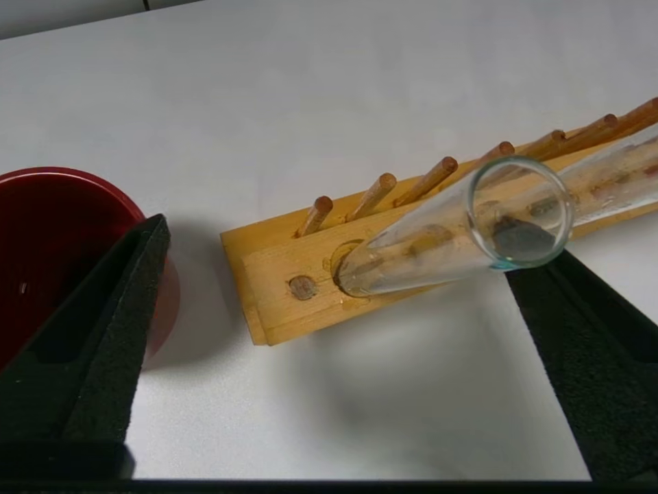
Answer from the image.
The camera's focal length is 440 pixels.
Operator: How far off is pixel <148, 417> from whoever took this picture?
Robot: ~8.8 in
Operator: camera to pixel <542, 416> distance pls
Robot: ~10.3 in
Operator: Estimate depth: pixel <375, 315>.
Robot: ~10.0 in
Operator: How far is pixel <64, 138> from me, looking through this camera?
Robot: ~9.6 in
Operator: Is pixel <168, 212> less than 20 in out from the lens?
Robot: Yes
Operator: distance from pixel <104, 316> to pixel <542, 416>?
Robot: ~10.1 in
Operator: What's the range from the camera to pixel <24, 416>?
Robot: ~2.5 in
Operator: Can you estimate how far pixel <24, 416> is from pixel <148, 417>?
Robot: ~7.0 in
